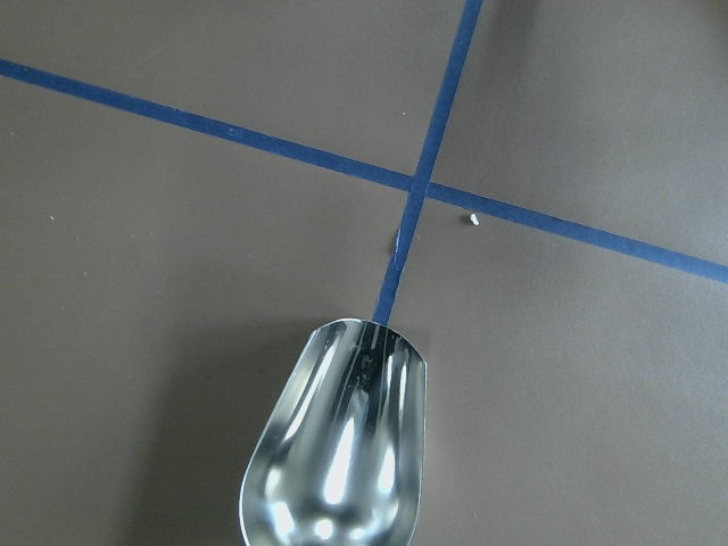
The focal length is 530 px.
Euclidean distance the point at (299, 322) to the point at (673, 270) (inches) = 9.1
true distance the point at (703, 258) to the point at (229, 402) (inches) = 12.0
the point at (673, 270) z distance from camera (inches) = 12.7
